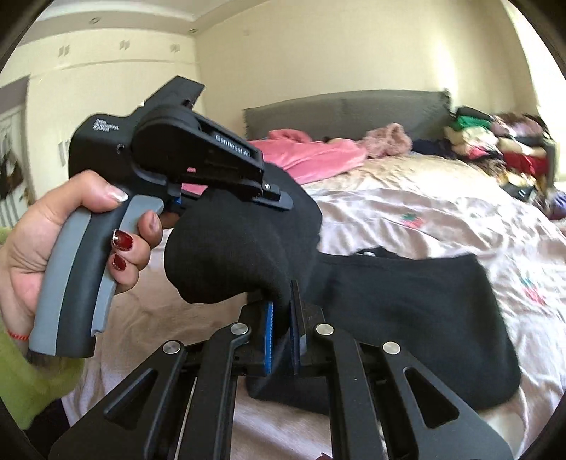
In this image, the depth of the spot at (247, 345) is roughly 7.2 cm.
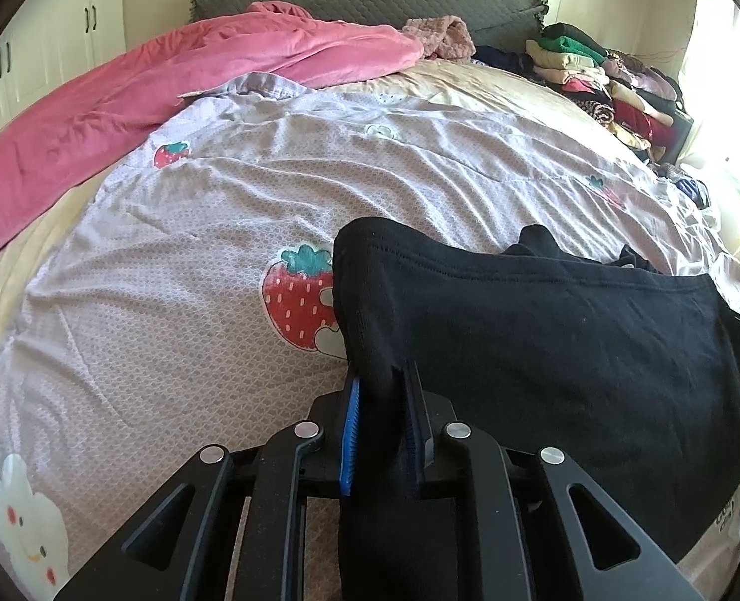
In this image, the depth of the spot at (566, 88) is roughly 101.1 cm.
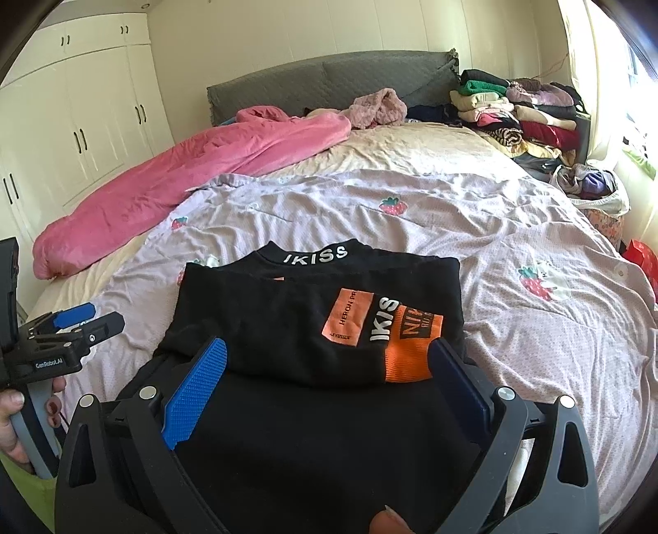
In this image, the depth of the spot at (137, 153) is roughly 176.3 cm.
